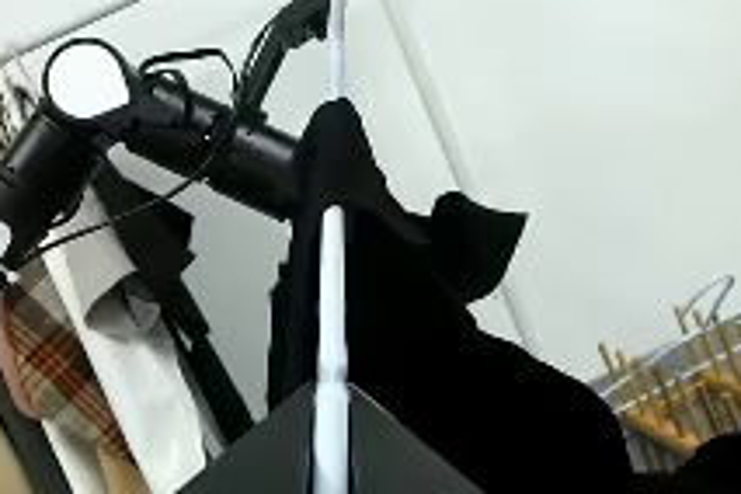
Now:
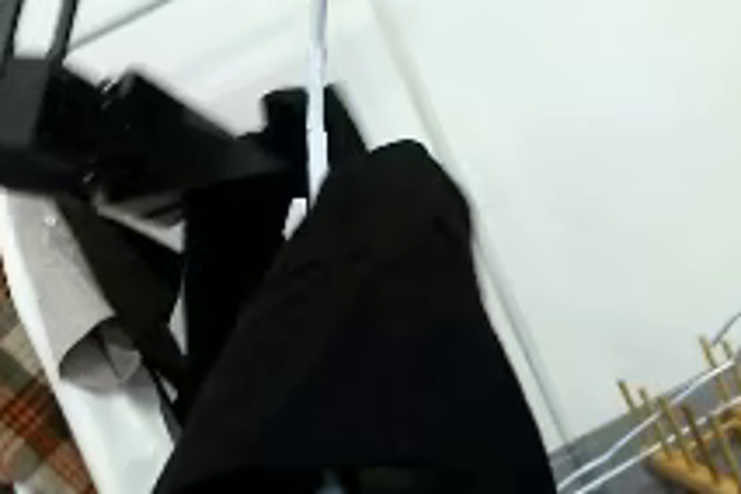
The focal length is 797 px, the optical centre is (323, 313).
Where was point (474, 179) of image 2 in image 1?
[475, 151]
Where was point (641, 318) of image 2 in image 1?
[623, 286]
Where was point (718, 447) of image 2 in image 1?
[684, 405]
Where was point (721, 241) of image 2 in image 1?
[701, 217]
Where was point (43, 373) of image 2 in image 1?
[70, 322]
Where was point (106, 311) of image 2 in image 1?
[128, 267]
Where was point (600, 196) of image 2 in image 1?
[591, 171]
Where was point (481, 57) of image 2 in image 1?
[486, 35]
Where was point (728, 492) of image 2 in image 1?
[691, 443]
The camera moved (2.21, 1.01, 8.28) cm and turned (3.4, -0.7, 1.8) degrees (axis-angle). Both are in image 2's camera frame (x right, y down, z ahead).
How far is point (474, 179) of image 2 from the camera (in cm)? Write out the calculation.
In image 1: (475, 151)
Lens distortion: small
Without the rotation = (475, 151) rotated by (-3.4, 0.7, -1.8) degrees = (479, 195)
Parallax in y = 195 - 179 = 16 px
Pixels from centre = 195 - 313 = -118 px
Depth = (focal length * move down - pixels from centre * move ahead) / parallax = (797 * 1.01 - (-118) * 8.28) / 16 = (804.97 - (-977.04)) / 16 = 1782.01 / 16 = 111.4 cm
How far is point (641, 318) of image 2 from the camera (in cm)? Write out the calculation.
In image 1: (623, 286)
Lens distortion: small
Without the rotation = (623, 286) rotated by (-3.4, 0.7, -1.8) degrees = (634, 324)
Parallax in x = 634 - 641 = -7 px, too small to triangulate
Estimated depth: about 110.2 cm
